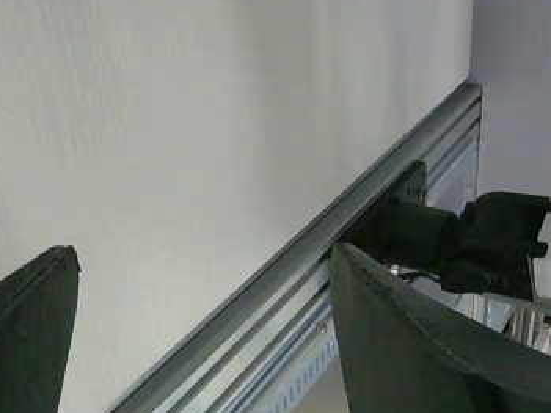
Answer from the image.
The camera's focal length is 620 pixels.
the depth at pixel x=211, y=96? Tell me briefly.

Roughly 362 mm from the viewpoint.

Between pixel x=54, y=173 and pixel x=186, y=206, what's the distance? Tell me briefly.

Approximately 104 mm.

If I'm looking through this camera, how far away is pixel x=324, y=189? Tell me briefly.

517 mm or so.

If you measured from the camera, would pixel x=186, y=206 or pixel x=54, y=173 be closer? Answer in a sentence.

Pixel x=54, y=173 is nearer.

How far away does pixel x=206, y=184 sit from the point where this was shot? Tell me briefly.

About 377 mm.

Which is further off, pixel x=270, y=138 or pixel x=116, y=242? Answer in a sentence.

I'd go with pixel x=270, y=138.

